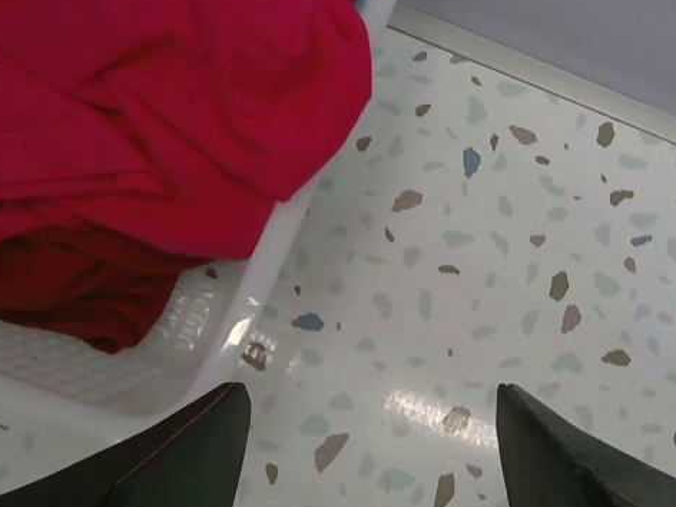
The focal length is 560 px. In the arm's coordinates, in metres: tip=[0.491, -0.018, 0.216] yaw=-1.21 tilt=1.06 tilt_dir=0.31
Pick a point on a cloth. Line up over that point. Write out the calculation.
Cloth: pixel (95, 285)
Where the gripper would land: (350, 412)
Gap right in the picture ≈ -0.137 m
Gap up in the picture ≈ 0.062 m
Picture right, in the arm's axes = (cos(yaw), sin(yaw)) = (cos(-1.21), sin(-1.21)) = (0.353, -0.936)
Picture up, in the arm's axes = (-sin(yaw), cos(yaw)) = (0.936, 0.353)
Move = gap right × picture right + gap up × picture up = -0.137 × (0.353, -0.936) + 0.062 × (0.936, 0.353) = (0.010, 0.150) m
Target = tip + move = (0.491, -0.018) + (0.010, 0.150) = (0.501, 0.132) m
Distance to move = √(0.010² + 0.150²) = 0.150 m
Lined up before moving (within 0.02 m)? 0.150 ≥ 0.02, so no
